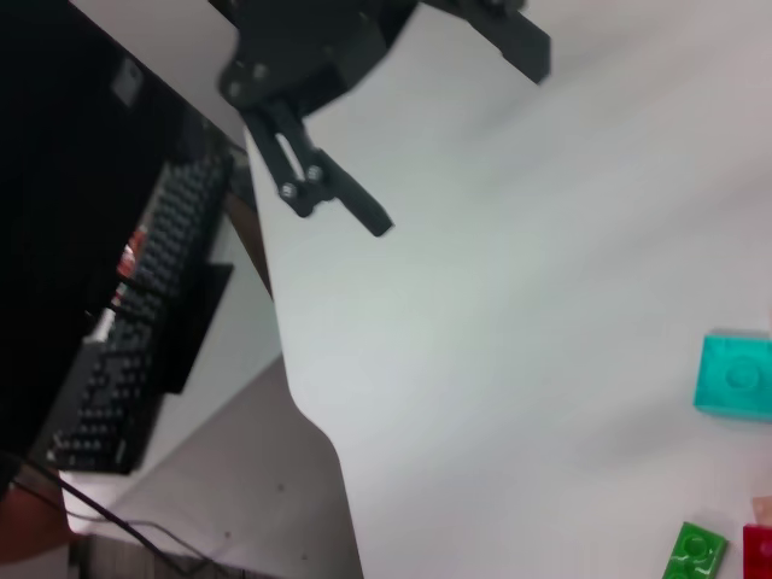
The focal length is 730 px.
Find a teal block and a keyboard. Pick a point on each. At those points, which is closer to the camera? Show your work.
Teal block: pixel (736, 378), depth ≈ 29.7 cm
Keyboard: pixel (139, 327), depth ≈ 86.7 cm
Comparison: 29.7 < 86.7
Closer to the camera: teal block
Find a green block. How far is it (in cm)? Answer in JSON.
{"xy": [699, 554], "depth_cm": 27.9}
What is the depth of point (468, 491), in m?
0.350
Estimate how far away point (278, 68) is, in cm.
24.8
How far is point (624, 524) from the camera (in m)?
0.304
